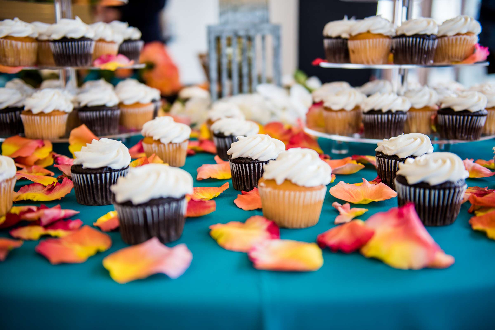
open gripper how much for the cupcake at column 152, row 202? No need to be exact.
0.07m.

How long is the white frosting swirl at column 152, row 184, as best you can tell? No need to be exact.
0.07m.

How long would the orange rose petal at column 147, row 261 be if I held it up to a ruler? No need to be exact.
0.07m.

